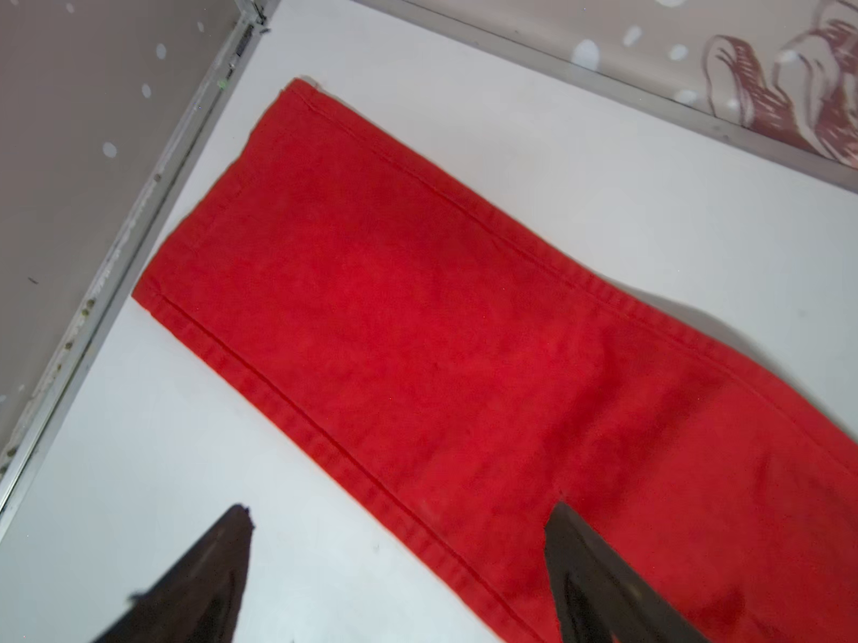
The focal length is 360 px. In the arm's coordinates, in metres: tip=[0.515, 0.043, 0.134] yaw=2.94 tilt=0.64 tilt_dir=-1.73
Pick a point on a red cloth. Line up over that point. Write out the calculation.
Red cloth: at (477, 382)
Where the gripper would land: (397, 443)
Gap right in the image ≈ 0.049 m
Gap up in the image ≈ 0.034 m
Image right, in the arm's axes = (cos(yaw), sin(yaw)) = (cos(2.94), sin(2.94)) = (-0.980, 0.200)
Image up, in the arm's axes = (-sin(yaw), cos(yaw)) = (-0.200, -0.980)
Move = gap right × image right + gap up × image up = 0.049 × (-0.980, 0.200) + 0.034 × (-0.200, -0.980) = (-0.055, -0.024) m
Goal = tip + move = (0.515, 0.043) + (-0.055, -0.024) = (0.460, 0.019) m
Length of the move = √((-0.055)² + (-0.024)²) = 0.060 m
Lined up before the move (within 0.02 m)? 0.060 ≥ 0.02, so no
